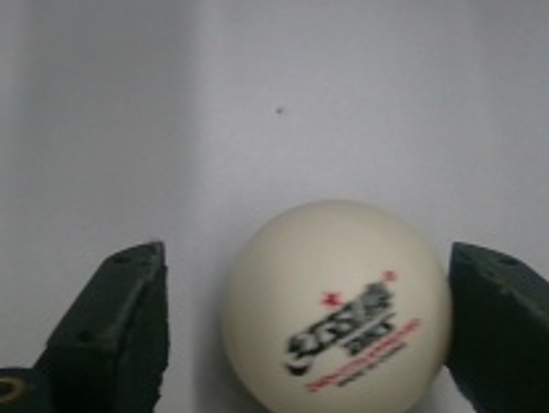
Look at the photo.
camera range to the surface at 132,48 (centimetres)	14.2
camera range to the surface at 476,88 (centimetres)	13.6
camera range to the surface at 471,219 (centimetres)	12.6
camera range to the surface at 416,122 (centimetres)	13.4
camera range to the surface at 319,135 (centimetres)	13.4
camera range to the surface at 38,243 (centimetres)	12.7
